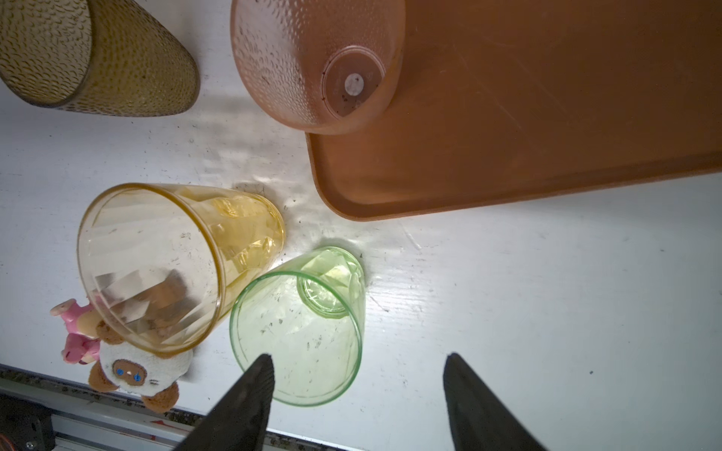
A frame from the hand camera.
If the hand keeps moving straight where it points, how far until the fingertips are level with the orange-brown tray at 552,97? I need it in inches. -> Along where the gripper points, the separation between its tips and the orange-brown tray at 552,97 is 4.3 in.
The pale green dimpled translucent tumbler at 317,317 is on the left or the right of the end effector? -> Measured against the claw, the pale green dimpled translucent tumbler at 317,317 lies left.
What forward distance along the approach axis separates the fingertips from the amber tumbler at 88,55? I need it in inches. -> Moving straight along its axis, the tool tip reaches the level of the amber tumbler at 88,55 after 3.3 in.
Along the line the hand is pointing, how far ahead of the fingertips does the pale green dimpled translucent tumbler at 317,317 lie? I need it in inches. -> In the gripper's forward direction, the gap from the tips to the pale green dimpled translucent tumbler at 317,317 measures 3.6 in.
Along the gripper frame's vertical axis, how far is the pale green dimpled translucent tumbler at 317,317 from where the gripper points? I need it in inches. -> The up/down offset of the pale green dimpled translucent tumbler at 317,317 from the tool axis, in gripper coordinates, is 2.8 in down.
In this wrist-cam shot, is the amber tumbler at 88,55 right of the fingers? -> no
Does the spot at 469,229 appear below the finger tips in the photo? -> No.
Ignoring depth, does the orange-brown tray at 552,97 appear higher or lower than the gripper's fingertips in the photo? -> The orange-brown tray at 552,97 is higher in the photo.
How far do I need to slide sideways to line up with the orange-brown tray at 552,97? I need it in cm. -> The horizontal offset in the image from the tool tip to the orange-brown tray at 552,97 is 12.2 cm right.
